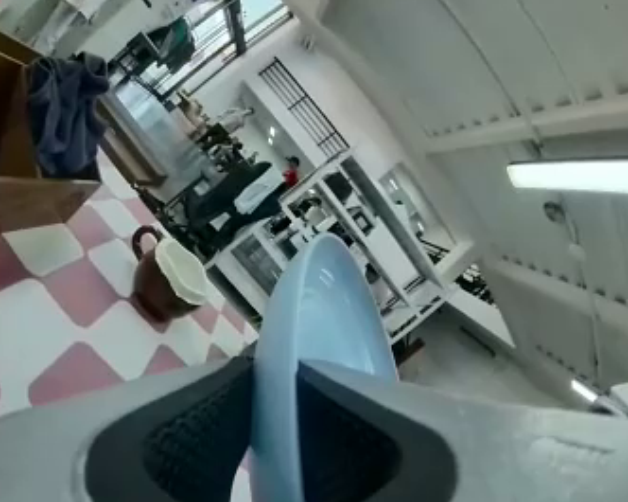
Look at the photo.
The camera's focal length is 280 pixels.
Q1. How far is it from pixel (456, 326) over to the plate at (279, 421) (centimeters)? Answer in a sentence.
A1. The vector from pixel (456, 326) to the plate at (279, 421) has a length of 591.2 cm.

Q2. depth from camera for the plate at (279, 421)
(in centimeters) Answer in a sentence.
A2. The camera sees the plate at (279, 421) at a depth of 9.7 cm.

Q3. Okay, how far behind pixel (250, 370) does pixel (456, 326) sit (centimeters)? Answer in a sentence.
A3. Measured from the camera, pixel (456, 326) sits behind pixel (250, 370) by 508.6 cm.

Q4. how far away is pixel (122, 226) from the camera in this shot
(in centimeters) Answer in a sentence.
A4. Looking through the camera, pixel (122, 226) is about 37.6 cm away.

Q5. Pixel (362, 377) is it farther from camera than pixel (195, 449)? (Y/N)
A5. Y

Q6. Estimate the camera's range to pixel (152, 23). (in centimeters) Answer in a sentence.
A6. The image puts pixel (152, 23) at a depth of 274.4 cm.

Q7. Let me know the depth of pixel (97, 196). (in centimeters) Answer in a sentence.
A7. The image puts pixel (97, 196) at a depth of 35.6 cm.

